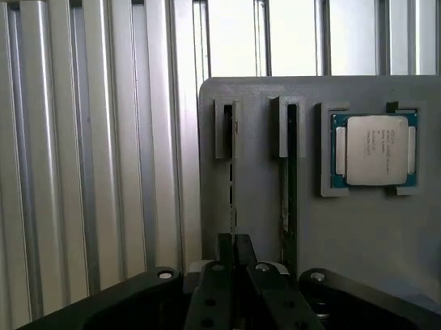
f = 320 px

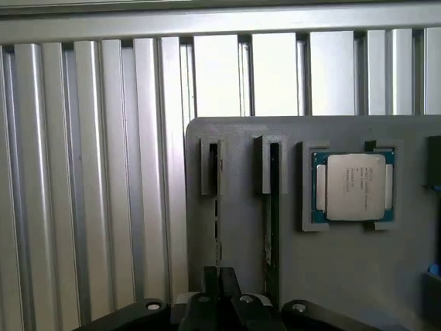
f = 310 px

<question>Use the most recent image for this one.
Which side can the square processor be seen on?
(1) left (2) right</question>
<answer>(2)</answer>
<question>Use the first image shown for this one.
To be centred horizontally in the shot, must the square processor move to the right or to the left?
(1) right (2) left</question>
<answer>(2)</answer>
